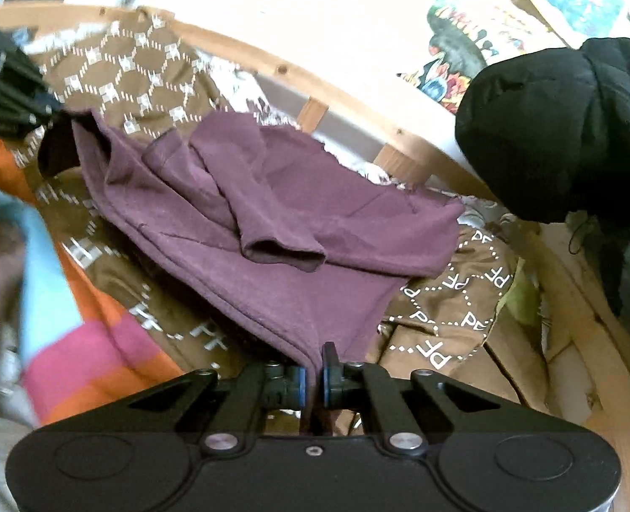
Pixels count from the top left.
Do you think the spot at pixel (467, 126) or the spot at pixel (289, 161) is closer to the camera?
=> the spot at pixel (467, 126)
Do you think the spot at pixel (84, 218) or the spot at pixel (548, 238) is closer to the camera?
=> the spot at pixel (84, 218)
Do you think the spot at pixel (160, 320) or the spot at pixel (367, 94) is closer to the camera?
=> the spot at pixel (160, 320)
Need depth of the spot at pixel (68, 377) from the camera. Report lengths in inches. Roughly is fine. Write numbers in words.
=> five inches
